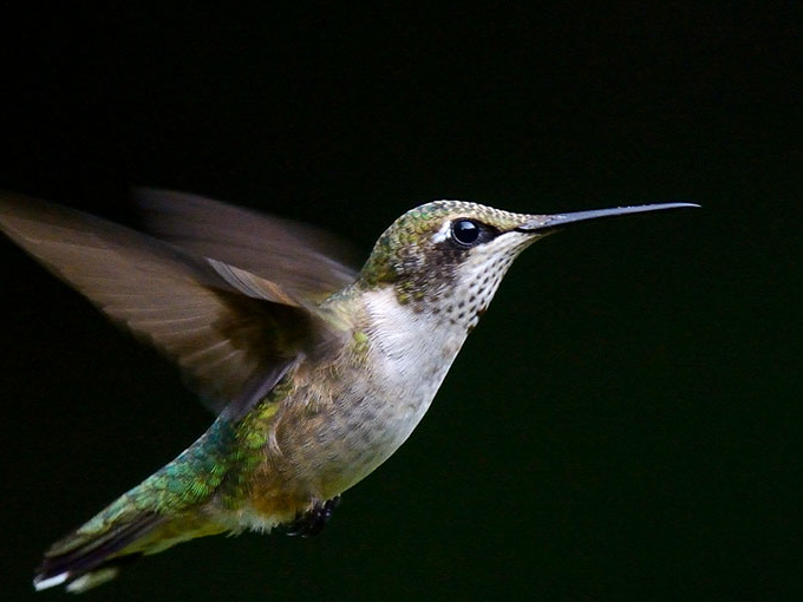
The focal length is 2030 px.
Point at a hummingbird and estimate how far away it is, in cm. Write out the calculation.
Pixel: (272, 352)
Edges: (39, 568), (678, 207)
Apparent size = sqrt((678 - 39)**2 + (568 - 207)**2) = 734 px
Real size ~ 7.6 cm
Depth = focal length * real size / apparent size = 2030 * 7.6 / 734 = 21.0 cm
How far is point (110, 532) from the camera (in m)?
0.228
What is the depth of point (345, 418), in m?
0.209
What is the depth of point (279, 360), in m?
0.214
